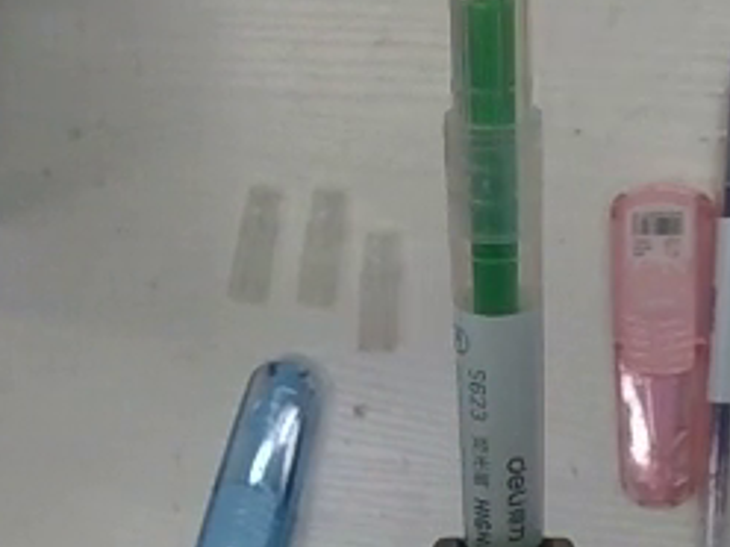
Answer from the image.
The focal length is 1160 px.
From where the camera sits, is the pink case seen at (663, 224) closer or farther than the green pen seen at (493, 124)? farther
Is the 1 centimeter opening of the gripper wide enough for the pink case seen at (663, 224)? (yes/no) No
In the photo, is the green pen seen at (493, 124) right or left of the pink case seen at (663, 224)? left
